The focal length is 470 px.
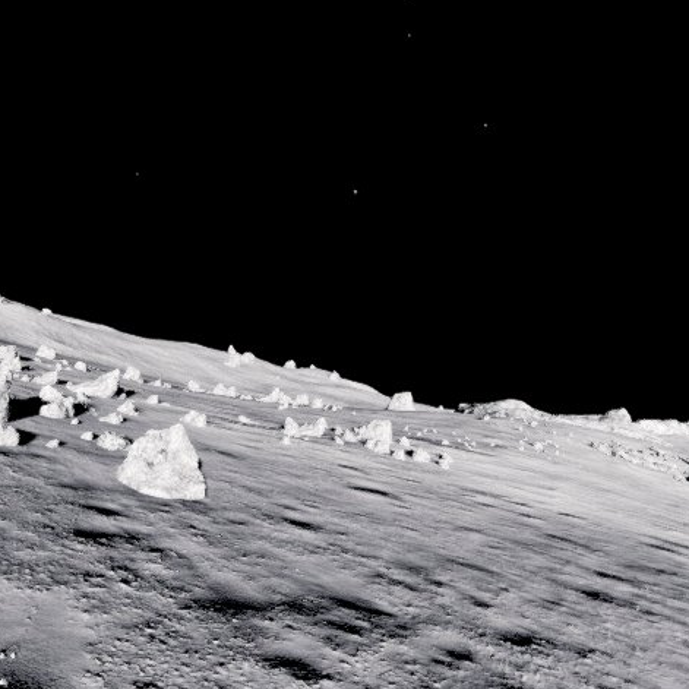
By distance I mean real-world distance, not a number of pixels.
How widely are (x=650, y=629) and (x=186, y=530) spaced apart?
7.91 meters

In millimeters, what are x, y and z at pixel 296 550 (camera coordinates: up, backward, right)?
(-3304, -7895, -843)

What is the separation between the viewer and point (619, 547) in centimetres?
1538

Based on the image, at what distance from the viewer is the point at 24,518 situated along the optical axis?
6044 mm

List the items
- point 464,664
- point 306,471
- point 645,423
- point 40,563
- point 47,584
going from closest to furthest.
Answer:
point 47,584 < point 40,563 < point 464,664 < point 306,471 < point 645,423

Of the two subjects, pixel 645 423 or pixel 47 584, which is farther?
pixel 645 423

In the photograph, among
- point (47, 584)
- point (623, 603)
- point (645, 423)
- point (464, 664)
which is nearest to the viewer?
point (47, 584)

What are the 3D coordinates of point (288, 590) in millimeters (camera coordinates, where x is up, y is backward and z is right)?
(-3135, -6323, -767)

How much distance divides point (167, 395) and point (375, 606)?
80.3ft

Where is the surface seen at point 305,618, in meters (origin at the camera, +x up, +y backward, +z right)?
(-3.12, -5.70, -0.50)

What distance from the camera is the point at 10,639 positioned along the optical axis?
3747 mm

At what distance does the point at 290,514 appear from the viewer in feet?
32.5

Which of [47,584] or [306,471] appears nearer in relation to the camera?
[47,584]

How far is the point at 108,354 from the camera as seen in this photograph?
2854 inches

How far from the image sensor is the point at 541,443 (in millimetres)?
40167

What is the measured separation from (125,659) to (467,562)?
7.46m

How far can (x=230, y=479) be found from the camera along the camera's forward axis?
11.6 m

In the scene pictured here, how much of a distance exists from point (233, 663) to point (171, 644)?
1.91 ft

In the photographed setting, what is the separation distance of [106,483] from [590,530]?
1530cm

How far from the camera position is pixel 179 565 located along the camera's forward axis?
6.06m

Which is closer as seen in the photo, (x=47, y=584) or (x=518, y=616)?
(x=47, y=584)

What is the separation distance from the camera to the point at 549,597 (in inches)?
360

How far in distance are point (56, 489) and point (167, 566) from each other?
2991mm
